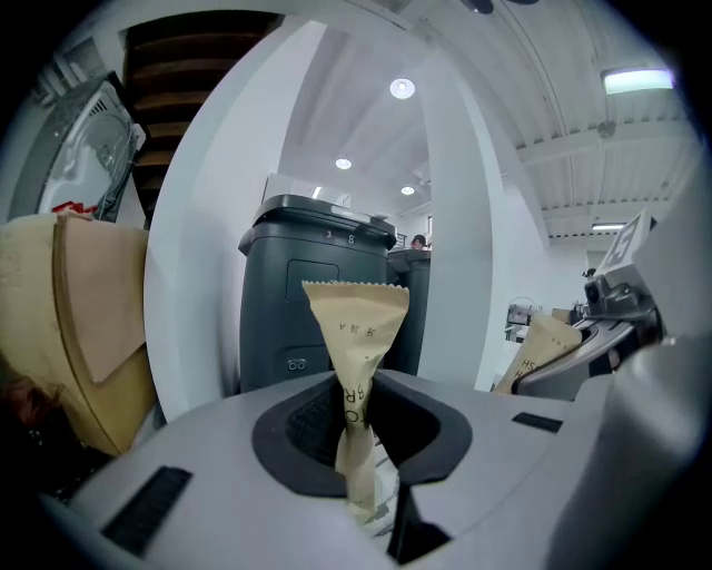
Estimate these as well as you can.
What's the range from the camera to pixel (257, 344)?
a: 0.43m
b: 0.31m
a
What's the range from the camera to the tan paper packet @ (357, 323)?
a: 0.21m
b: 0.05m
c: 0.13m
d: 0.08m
d
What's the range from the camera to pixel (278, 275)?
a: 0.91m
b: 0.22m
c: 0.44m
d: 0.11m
c
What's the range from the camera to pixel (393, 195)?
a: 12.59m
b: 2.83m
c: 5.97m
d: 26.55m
c
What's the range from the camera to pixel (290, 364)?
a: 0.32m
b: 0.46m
b
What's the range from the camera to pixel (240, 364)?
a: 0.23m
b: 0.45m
b
